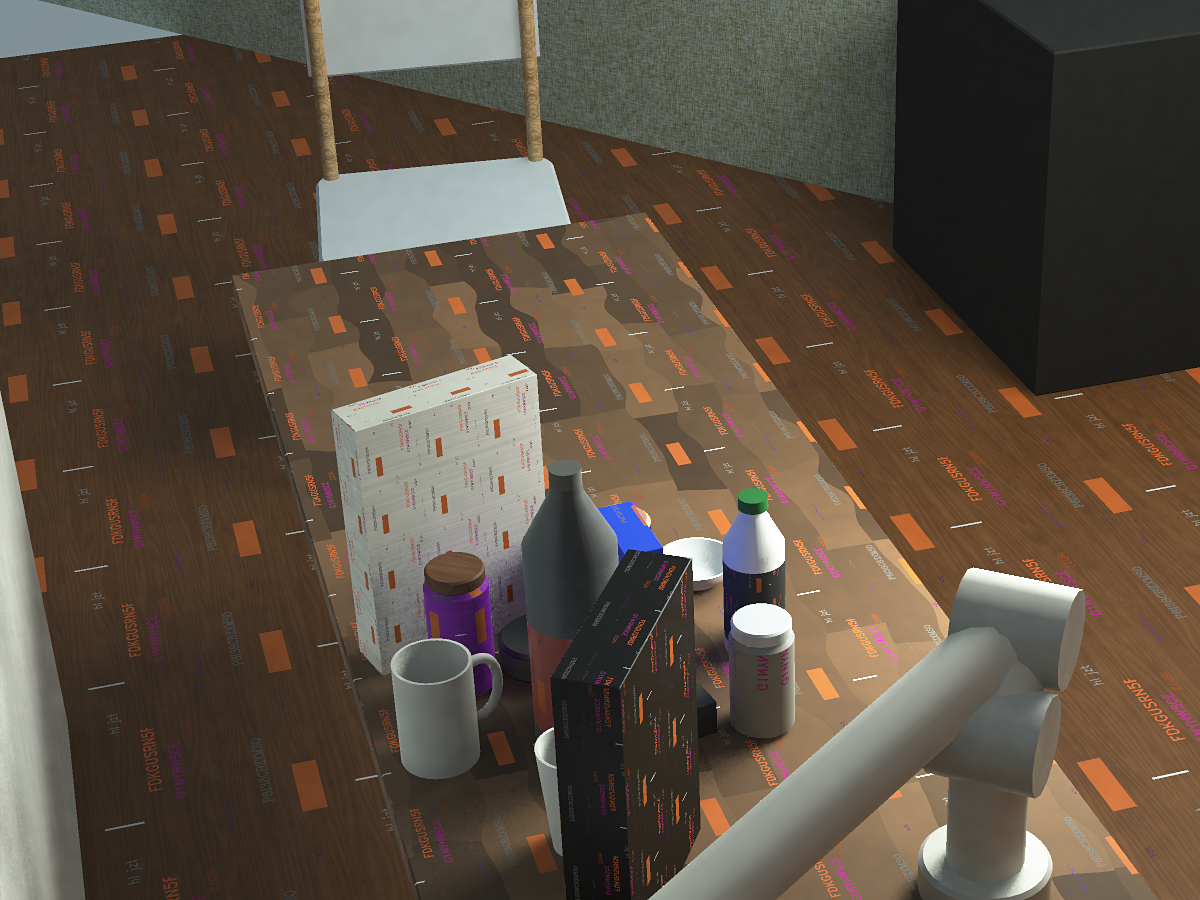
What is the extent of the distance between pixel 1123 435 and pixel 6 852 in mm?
2603

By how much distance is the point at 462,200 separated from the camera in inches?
156.08

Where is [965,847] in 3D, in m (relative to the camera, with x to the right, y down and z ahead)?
(0.310, 0.337, 1.876)

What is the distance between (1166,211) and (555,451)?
1.848 meters

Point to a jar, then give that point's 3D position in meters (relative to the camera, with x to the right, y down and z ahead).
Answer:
(762, 671), at (0.153, 0.209, 2.086)

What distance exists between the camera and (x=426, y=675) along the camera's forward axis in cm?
213.0

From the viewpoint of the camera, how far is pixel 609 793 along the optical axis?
5.810 ft

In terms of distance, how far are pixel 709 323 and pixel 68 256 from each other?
8.072 feet

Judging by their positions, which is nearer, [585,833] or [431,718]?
[585,833]

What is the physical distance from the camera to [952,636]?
72.54 inches

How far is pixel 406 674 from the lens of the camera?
2.115m

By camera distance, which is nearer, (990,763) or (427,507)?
(990,763)

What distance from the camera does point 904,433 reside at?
4.086 metres

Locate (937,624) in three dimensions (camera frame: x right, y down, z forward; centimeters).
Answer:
(34.9, 18.0, 228.8)

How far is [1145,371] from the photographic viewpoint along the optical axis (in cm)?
422.4

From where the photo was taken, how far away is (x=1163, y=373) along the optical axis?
13.915 ft

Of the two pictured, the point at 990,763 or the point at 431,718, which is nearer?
the point at 990,763

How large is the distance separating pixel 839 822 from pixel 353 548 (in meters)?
0.663
